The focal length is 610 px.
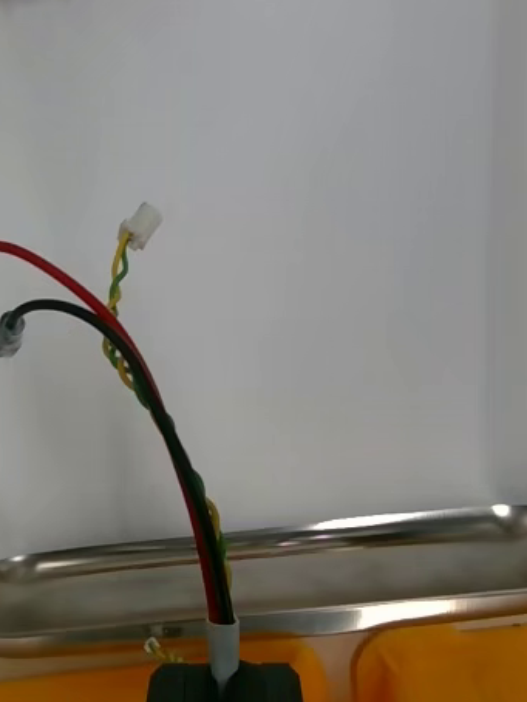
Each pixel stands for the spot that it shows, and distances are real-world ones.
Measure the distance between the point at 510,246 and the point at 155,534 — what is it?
162 mm

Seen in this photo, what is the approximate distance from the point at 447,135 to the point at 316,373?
0.086 meters

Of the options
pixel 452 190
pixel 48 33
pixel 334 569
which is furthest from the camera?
pixel 334 569

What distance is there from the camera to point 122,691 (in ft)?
0.768

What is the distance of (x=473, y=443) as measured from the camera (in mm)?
225

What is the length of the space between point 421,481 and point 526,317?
69mm

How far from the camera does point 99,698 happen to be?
233 millimetres

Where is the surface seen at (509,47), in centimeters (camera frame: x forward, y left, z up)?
(19.0, -7.3, 9.0)

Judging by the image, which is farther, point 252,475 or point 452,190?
point 252,475

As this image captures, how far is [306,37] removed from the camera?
0.184 m

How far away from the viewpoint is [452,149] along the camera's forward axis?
7.73 inches

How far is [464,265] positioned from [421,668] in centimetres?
15.4

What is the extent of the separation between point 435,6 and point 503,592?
188 millimetres

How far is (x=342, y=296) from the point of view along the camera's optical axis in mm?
207

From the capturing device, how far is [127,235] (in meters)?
0.194

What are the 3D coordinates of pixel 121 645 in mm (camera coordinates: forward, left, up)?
(207, 50, -104)

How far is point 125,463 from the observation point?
218 mm

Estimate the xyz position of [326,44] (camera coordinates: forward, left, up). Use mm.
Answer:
(185, -18, 90)

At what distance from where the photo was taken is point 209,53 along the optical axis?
18.3 centimetres

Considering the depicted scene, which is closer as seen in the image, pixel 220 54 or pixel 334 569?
pixel 220 54

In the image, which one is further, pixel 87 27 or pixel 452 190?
pixel 452 190

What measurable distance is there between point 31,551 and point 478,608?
0.165m

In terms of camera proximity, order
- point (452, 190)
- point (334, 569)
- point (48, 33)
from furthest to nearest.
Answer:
point (334, 569) > point (452, 190) > point (48, 33)
